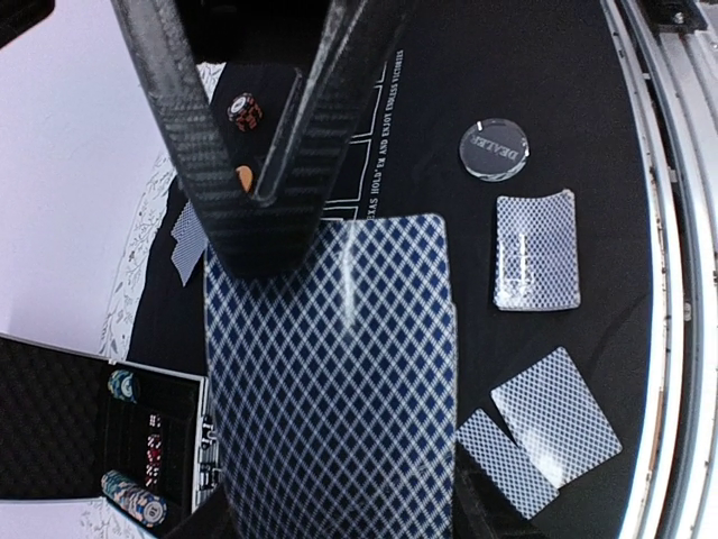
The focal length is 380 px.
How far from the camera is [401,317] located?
0.236ft

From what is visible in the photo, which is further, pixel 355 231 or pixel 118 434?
pixel 118 434

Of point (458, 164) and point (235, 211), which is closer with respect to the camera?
point (235, 211)

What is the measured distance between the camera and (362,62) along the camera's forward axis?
6.2 cm

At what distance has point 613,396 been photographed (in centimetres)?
20.4

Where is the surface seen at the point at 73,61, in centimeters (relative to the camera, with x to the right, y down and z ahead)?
(-47.1, -33.9, 45.3)

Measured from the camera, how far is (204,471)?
31.7 centimetres

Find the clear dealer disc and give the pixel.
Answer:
(494, 149)

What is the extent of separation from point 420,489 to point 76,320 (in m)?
0.639

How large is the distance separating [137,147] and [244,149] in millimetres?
276

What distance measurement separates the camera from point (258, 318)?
71 mm

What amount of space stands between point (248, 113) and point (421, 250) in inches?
18.50

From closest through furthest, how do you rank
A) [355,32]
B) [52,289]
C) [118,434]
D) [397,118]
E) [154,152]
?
1. [355,32]
2. [397,118]
3. [118,434]
4. [52,289]
5. [154,152]

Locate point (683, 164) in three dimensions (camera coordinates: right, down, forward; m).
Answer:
(0.260, -0.079, 0.219)

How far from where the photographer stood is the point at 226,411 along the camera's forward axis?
68 mm

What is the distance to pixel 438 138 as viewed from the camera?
33.7 centimetres

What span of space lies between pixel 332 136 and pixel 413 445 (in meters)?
0.061

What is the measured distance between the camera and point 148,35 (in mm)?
48

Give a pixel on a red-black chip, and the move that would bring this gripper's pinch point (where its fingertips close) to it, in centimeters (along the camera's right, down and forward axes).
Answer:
[245, 110], offset (-14.7, -25.5, 37.0)
